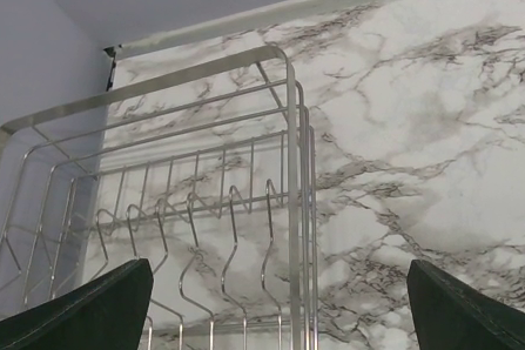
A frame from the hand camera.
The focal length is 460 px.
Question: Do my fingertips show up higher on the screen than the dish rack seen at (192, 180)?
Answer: No.

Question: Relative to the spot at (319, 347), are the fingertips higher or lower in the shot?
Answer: In the shot, the fingertips appear higher than the spot at (319, 347).

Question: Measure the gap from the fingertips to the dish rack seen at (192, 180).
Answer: The fingertips are 326 mm from the dish rack seen at (192, 180).

